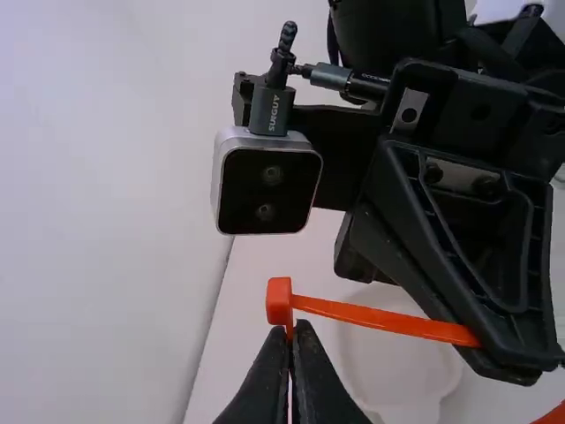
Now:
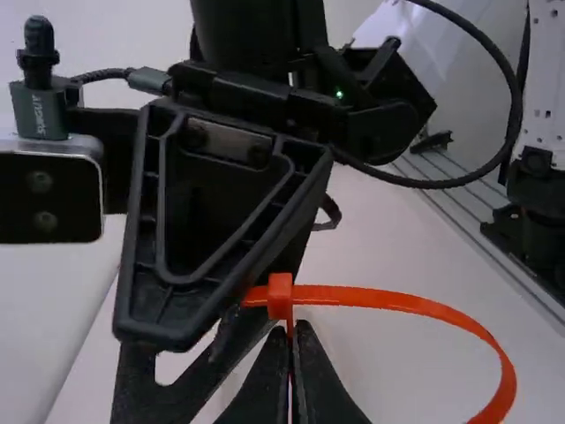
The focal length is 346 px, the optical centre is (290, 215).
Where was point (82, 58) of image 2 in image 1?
[180, 75]
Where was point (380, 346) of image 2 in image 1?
hidden
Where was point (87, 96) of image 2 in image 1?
[187, 108]
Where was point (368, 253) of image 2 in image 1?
hidden
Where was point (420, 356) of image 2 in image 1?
hidden
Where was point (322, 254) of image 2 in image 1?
hidden
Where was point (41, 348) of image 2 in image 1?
[183, 325]
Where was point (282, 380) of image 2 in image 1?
on the gripper
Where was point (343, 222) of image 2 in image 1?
hidden
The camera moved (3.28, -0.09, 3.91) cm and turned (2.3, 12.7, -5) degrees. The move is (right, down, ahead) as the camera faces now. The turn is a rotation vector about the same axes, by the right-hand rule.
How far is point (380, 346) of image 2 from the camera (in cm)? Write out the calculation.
Same point in image 1: hidden, so can't triangulate
Estimated depth ~ 44.7 cm
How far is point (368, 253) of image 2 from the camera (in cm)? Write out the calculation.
Same point in image 1: hidden, so can't triangulate
Estimated depth ~ 61.5 cm
